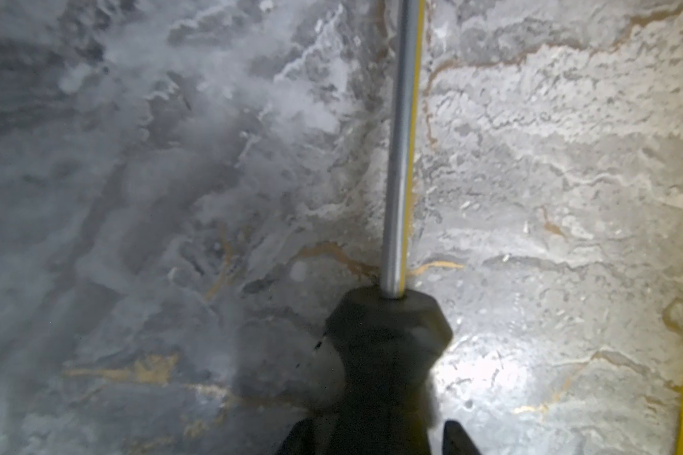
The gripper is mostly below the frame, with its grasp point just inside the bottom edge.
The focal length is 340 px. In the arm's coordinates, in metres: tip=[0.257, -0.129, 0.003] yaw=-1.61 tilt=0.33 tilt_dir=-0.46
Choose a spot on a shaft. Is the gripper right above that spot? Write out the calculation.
Shaft: at (400, 198)
Spot straight below the gripper: (380, 450)
Gap right in the picture: about 0.003 m
Gap up in the picture: about 0.065 m
Picture right, in the arm's axes = (cos(yaw), sin(yaw)) = (cos(-1.61), sin(-1.61)) = (-0.039, -0.999)
Picture up, in the arm's axes = (-sin(yaw), cos(yaw)) = (0.999, -0.039)
Move = gap right * picture right + gap up * picture up = 0.003 * (-0.039, -0.999) + 0.065 * (0.999, -0.039) = (0.065, -0.006) m
Goal = tip + move = (0.257, -0.129) + (0.065, -0.006) = (0.322, -0.135) m
Distance to move = sqrt(0.065^2 + (-0.006)^2) = 0.065 m
Lined up (within 0.02 m)? 0.065 >= 0.02, so no
